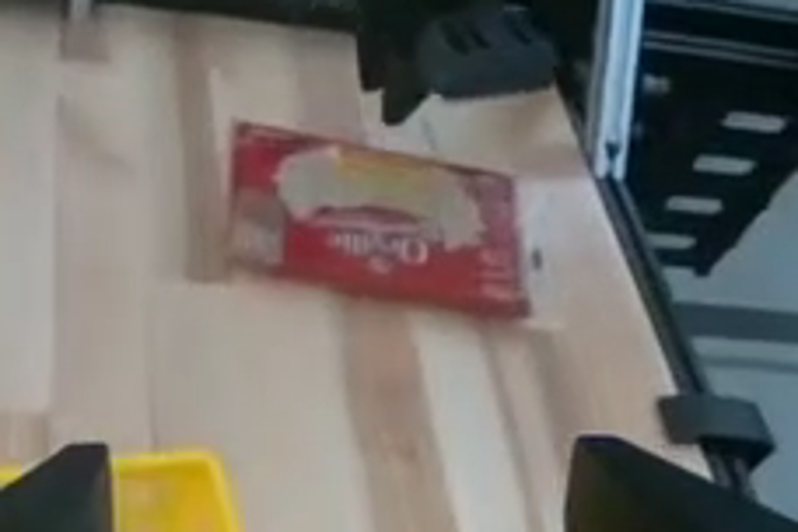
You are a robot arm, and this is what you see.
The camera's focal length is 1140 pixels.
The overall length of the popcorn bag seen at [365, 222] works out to 0.158 m.
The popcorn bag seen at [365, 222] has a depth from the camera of 0.594 m.
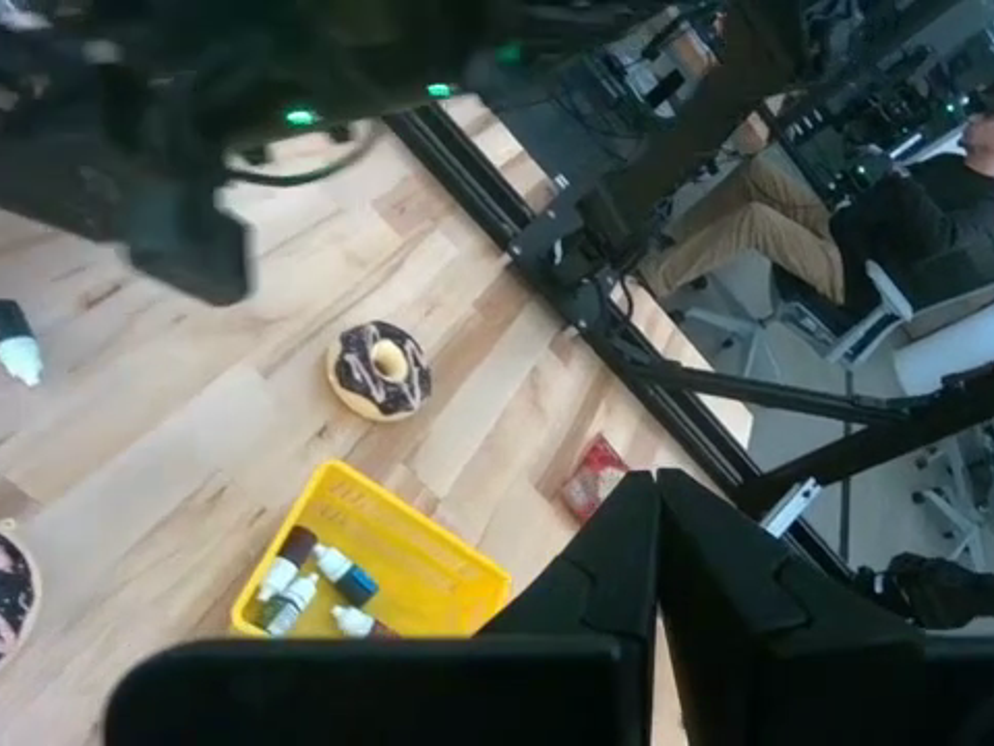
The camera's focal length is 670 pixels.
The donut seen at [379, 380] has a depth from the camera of 0.507 m.
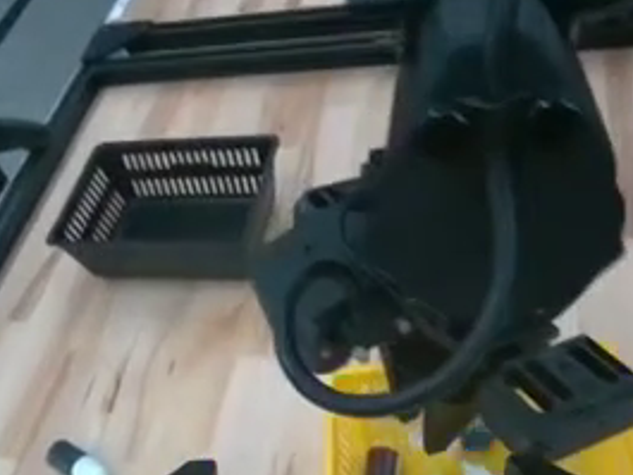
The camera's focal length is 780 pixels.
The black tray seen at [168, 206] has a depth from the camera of 0.635 m.
